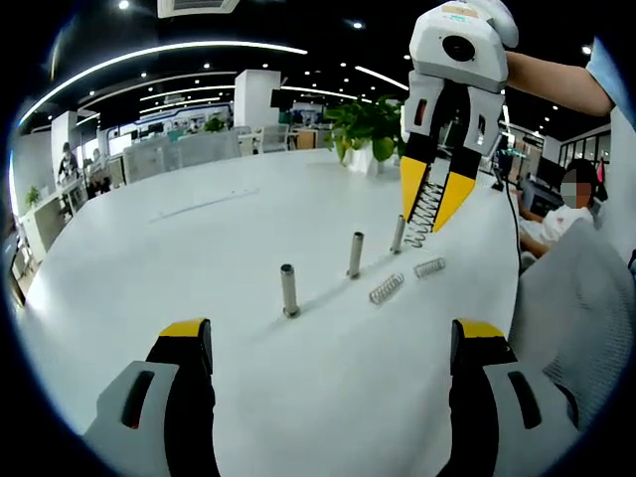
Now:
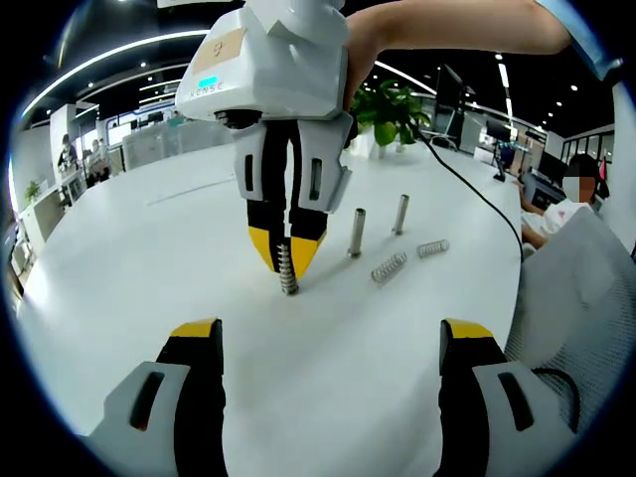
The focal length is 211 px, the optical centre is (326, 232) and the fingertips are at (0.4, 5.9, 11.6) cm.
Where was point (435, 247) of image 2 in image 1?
[433, 266]
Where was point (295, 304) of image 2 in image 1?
[296, 326]
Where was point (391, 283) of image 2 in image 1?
[389, 303]
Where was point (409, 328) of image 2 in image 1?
[407, 346]
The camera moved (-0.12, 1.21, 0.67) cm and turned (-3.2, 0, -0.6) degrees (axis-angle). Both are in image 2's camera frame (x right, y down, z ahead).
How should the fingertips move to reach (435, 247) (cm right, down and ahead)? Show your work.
Same point in image 1: (433, 266)
Lens distortion: small
With the camera's turn undone = (433, 266) rotated by (3.2, 0, 0.6) degrees = (432, 255)
Parallax in y = 255 − 247 = 8 px, too small to triangulate
Depth ≈ 25.0 cm
Right of the camera ≈ 14.3 cm
Down from the camera ≈ 2.0 cm
From the fingertips = (right, down, depth) − fingertips = (14.3, 2.0, 25.0) − (0.4, 5.9, 11.6) = (13.9, -3.9, 13.4) cm
Between the fingers? no
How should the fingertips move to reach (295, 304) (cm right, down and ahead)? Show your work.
Same point in image 1: (296, 326)
Lens distortion: small
With the camera's turn undone = (296, 326) rotated by (3.2, 0, 0.6) degrees = (296, 312)
Parallax in y = 312 − 304 = 8 px, too small to triangulate
Depth ≈ 18.1 cm
Right of the camera ≈ -2.8 cm
Down from the camera ≈ 6.5 cm
From the fingertips = (right, down, depth) − fingertips = (-2.8, 6.5, 18.1) − (0.4, 5.9, 11.6) = (-3.2, 0.6, 6.5) cm
Between the fingers? no
